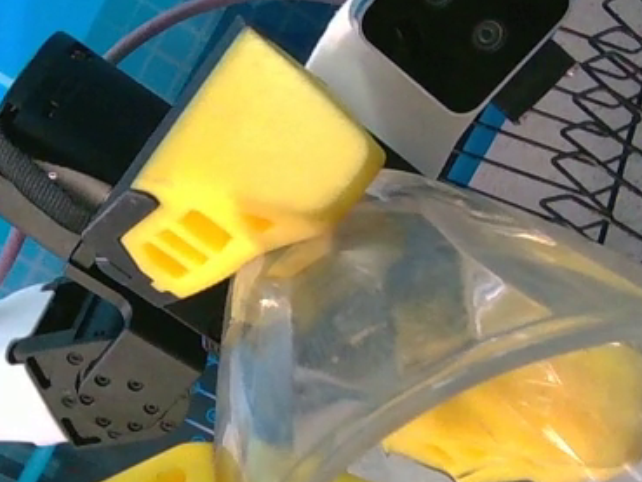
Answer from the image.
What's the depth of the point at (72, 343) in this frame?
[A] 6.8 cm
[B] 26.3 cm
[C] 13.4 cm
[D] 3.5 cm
B
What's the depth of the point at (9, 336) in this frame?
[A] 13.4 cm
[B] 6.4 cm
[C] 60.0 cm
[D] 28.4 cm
D
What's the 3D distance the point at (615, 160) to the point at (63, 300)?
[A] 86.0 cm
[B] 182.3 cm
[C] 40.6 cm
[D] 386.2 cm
C
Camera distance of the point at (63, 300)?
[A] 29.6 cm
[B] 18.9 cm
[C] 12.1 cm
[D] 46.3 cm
A
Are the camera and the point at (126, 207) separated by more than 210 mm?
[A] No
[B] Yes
A
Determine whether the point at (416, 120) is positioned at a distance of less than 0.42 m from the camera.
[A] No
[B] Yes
B
